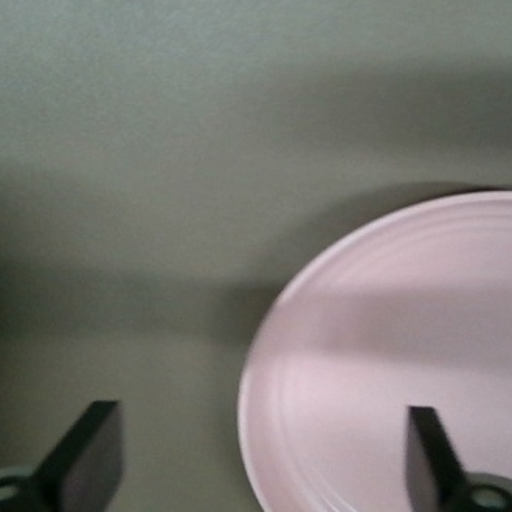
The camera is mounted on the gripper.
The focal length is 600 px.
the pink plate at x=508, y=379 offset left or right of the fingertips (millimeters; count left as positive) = -97
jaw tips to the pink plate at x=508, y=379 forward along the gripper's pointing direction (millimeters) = 88
